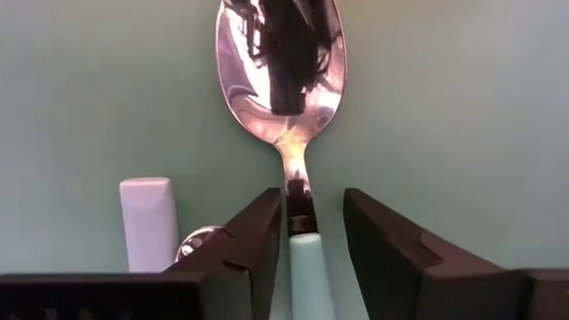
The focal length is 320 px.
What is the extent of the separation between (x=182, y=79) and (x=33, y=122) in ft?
0.150

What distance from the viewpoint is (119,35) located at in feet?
0.309

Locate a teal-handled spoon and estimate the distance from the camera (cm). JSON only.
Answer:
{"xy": [282, 47], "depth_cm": 9.3}

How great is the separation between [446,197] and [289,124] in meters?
0.056

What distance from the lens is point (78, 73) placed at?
0.095m

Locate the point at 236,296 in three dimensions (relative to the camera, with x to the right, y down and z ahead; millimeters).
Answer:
(-7, 19, 46)

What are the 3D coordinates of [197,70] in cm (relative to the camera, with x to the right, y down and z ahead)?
(-2.6, -2.7, 9.6)

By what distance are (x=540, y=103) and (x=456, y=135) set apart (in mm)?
30

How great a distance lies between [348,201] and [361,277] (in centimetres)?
2.2

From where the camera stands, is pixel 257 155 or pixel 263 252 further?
pixel 257 155

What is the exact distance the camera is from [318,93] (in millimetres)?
95

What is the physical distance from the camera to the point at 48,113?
0.314ft

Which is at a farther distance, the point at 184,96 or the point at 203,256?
the point at 184,96

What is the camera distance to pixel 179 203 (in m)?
0.102

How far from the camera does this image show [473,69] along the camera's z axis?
10.0 centimetres

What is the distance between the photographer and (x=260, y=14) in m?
0.092

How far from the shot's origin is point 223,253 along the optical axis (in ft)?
0.210

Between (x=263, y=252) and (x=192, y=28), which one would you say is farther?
(x=192, y=28)
